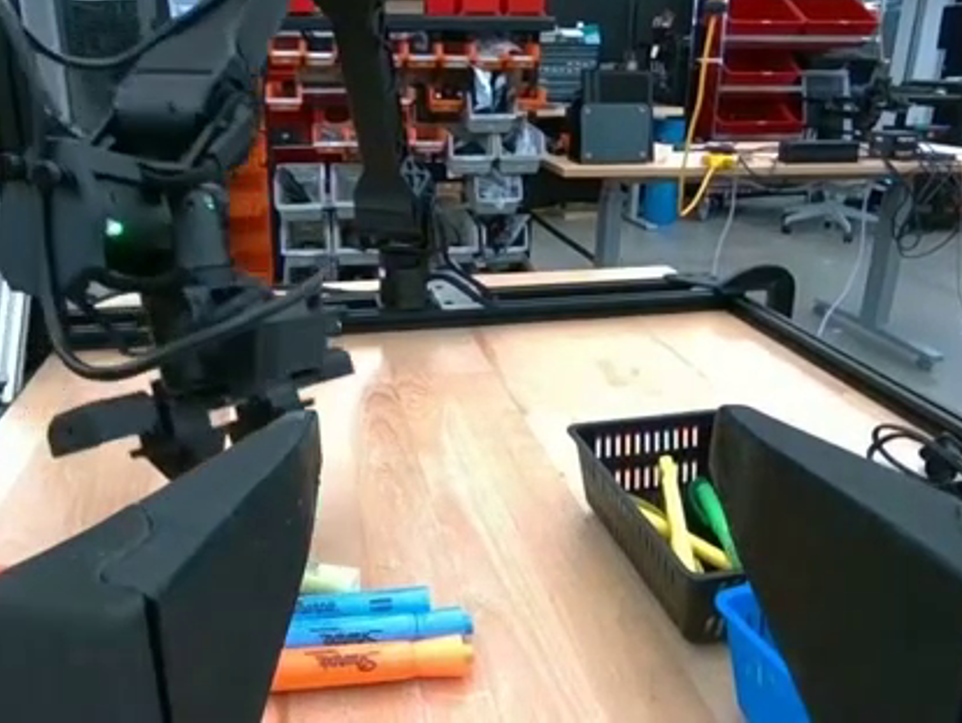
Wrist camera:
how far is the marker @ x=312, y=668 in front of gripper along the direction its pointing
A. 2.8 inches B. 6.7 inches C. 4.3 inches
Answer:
B
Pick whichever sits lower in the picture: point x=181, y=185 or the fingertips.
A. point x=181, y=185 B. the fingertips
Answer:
B
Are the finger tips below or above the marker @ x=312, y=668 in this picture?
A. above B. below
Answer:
A
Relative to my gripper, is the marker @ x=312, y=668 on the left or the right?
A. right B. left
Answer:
B
